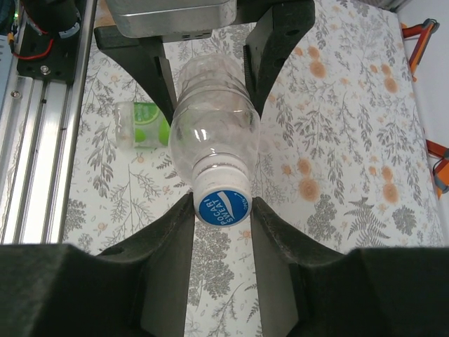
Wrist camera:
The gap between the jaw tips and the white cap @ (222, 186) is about 0.9 inches.
